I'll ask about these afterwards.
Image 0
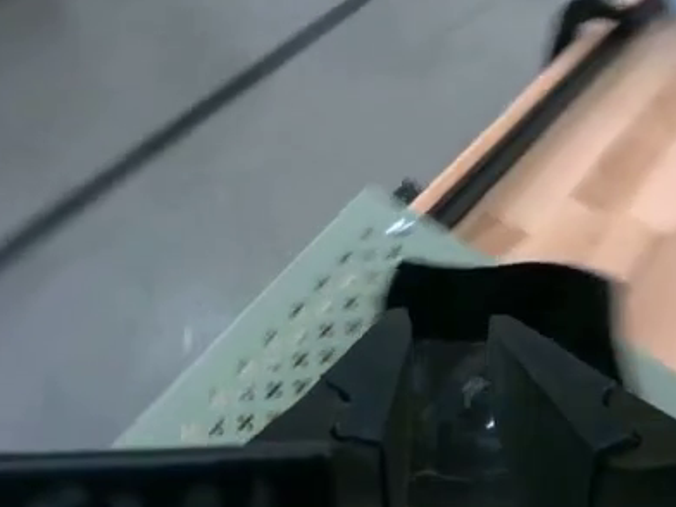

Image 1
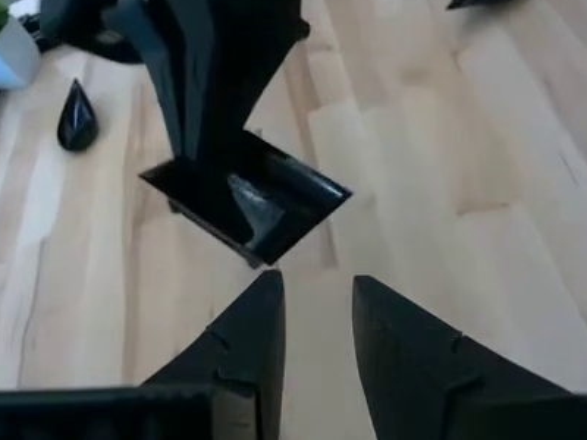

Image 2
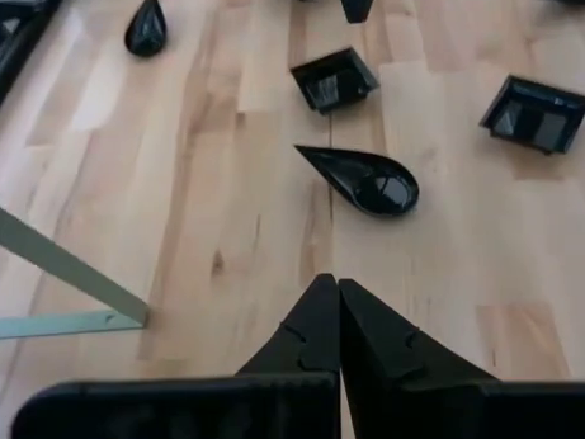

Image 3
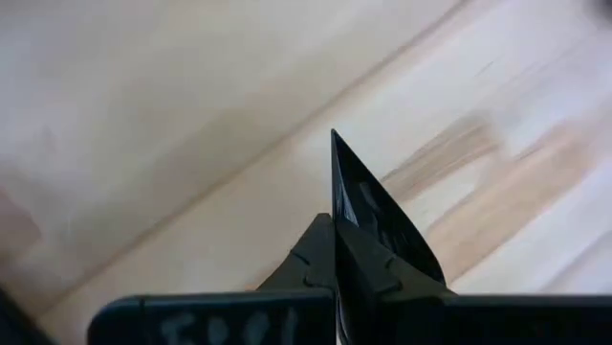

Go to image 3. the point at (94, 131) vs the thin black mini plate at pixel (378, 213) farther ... the point at (94, 131)
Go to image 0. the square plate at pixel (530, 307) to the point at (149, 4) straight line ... 2.23m
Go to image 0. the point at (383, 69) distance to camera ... 1.75m
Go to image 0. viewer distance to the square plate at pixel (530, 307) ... 0.20m
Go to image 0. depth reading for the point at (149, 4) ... 2.09m
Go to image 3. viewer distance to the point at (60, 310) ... 0.17m
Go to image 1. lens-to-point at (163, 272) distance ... 0.38m
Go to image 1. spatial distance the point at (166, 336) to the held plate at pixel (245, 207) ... 0.20m
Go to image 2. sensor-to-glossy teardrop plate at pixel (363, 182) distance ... 0.30m
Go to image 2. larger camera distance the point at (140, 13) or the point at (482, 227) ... the point at (140, 13)
